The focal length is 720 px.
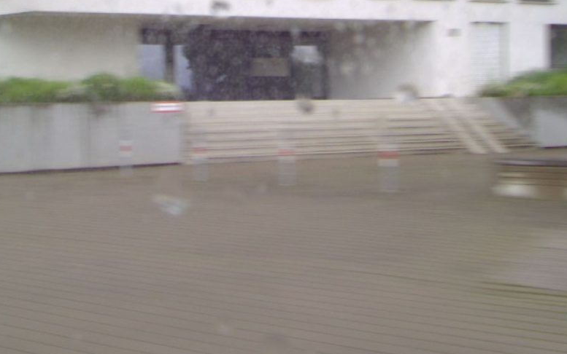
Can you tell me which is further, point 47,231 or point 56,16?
point 56,16

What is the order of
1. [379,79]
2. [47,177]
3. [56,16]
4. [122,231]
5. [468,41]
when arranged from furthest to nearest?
[379,79] → [468,41] → [56,16] → [47,177] → [122,231]

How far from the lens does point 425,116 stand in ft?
63.7

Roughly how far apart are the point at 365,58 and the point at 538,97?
6.19 m

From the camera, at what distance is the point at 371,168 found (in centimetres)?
1509

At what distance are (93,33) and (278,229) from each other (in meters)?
13.1

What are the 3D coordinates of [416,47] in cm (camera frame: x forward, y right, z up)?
(2192, 404, 381)

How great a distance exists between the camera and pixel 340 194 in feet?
36.7

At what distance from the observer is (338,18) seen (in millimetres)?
20139

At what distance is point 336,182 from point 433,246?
17.4 ft

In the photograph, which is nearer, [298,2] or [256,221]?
[256,221]

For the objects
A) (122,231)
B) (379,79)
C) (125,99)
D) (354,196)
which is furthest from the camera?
(379,79)

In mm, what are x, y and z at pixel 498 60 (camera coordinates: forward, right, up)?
(22318, 6575, 3481)

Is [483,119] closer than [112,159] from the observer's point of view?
No

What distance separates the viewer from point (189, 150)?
52.1 feet

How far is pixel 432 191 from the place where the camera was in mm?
11193

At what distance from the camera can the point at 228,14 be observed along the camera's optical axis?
18.9 meters

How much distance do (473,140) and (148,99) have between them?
27.6 feet

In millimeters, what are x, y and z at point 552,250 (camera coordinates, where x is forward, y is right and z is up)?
(7131, 2570, -668)

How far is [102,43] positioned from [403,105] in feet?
28.0

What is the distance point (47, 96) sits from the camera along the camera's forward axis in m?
14.6

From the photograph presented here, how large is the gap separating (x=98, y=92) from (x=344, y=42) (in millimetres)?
11388

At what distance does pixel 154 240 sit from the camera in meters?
7.76
